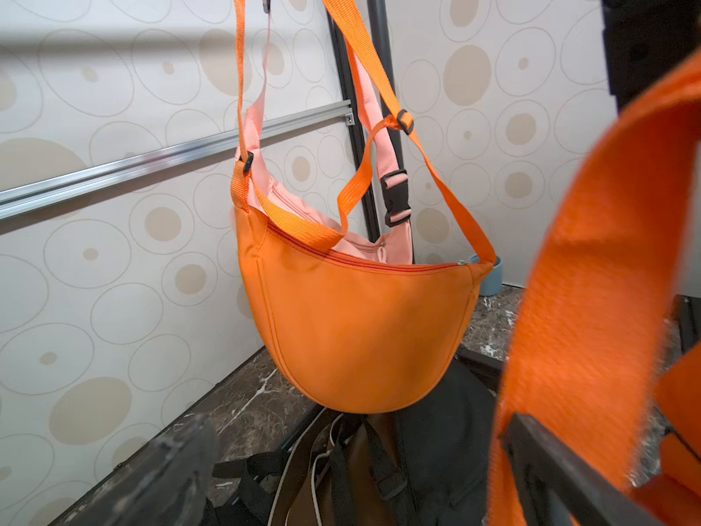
How much distance separates the camera from pixel (x=112, y=456)? Report lengths in centimetres.
=> about 54.8 cm
How far off is pixel (x=112, y=456) from pixel (x=272, y=210)? Report lengths in centimetres.
=> about 57.6 cm
Distance to pixel (x=136, y=22) exceeds distance to pixel (x=338, y=464) by how much? Report lengths in centimetres.
=> about 12.8 cm
farther from camera: pixel (x=182, y=236) or pixel (x=272, y=210)?
=> pixel (x=182, y=236)
camera to pixel (x=147, y=234) distance pls
Report lengths in centimetres.
=> about 53.9 cm
please estimate depth for pixel (x=483, y=104)
Report lengths in centimetres.
=> about 62.2 cm
